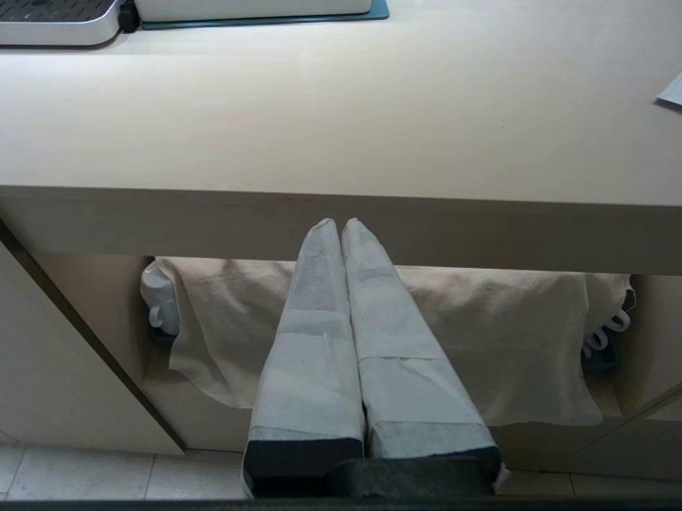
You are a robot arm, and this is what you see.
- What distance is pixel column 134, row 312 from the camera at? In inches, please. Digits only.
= 27.4
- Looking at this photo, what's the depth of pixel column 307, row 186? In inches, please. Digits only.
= 14.7
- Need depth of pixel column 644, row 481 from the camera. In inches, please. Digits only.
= 43.1
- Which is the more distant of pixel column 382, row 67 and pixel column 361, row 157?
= pixel column 382, row 67
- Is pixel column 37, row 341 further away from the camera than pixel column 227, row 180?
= Yes
